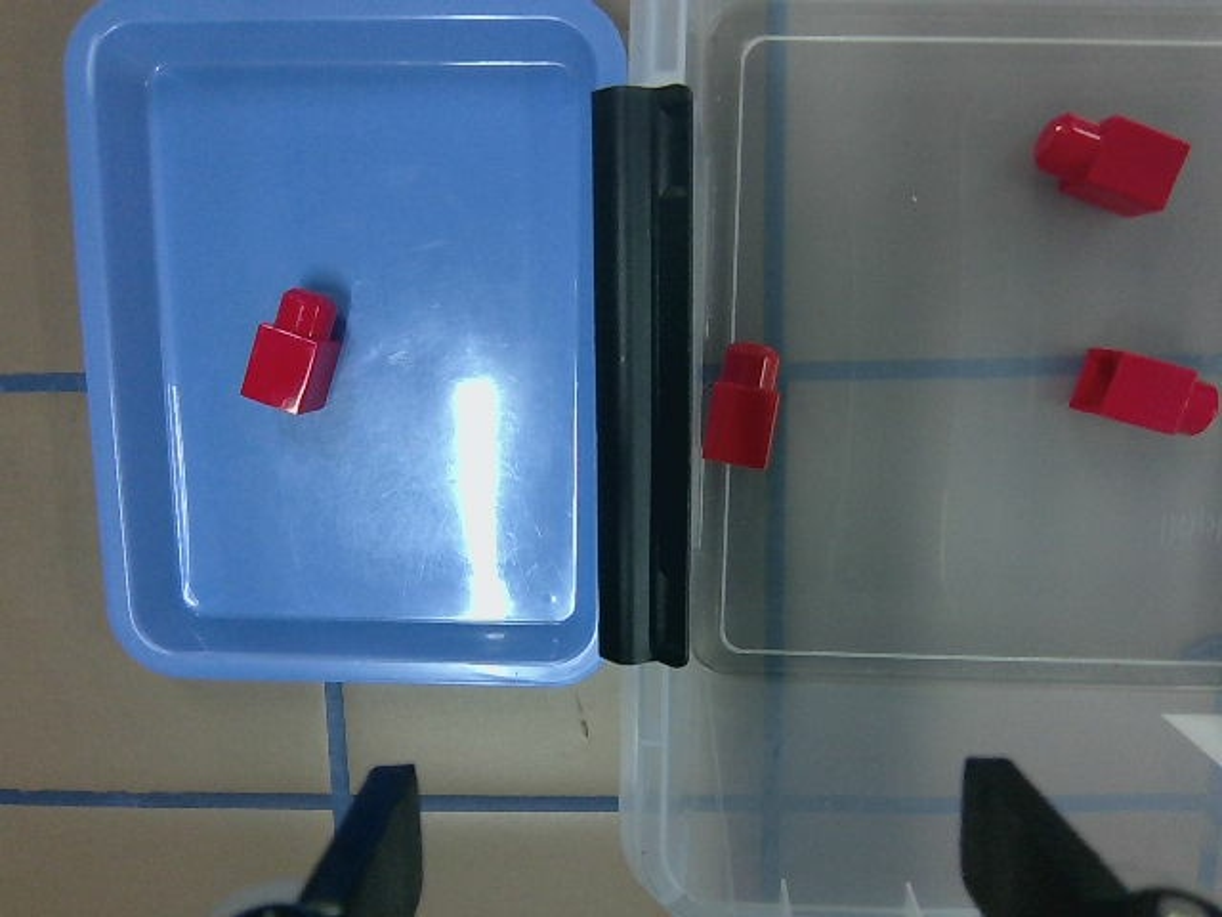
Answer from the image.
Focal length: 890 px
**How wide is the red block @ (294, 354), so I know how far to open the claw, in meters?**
roughly 0.040 meters

